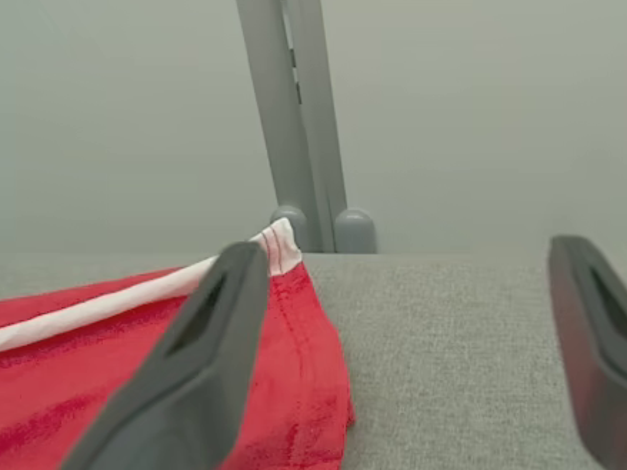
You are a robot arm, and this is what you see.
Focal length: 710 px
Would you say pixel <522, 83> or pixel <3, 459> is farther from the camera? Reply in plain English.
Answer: Comparing pixel <522, 83> with pixel <3, 459>, the object at greater depth is pixel <522, 83>.
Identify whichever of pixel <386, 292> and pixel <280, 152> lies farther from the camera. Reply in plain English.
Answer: Comparing how far pixel <386, 292> and pixel <280, 152> are from the camera, the farther is pixel <280, 152>.
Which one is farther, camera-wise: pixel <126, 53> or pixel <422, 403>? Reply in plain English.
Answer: Depth comparison of pixel <126, 53> and pixel <422, 403>: the farther is pixel <126, 53>.
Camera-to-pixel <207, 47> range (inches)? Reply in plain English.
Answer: The picture puts pixel <207, 47> at a depth of 26.0 inches.
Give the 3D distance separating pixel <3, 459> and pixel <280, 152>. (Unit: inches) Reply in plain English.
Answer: The vector from pixel <3, 459> to pixel <280, 152> has a length of 19.3 inches.
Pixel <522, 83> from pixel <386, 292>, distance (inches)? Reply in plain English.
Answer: In the real scene, pixel <522, 83> and pixel <386, 292> are separated by 12.5 inches, point to point.
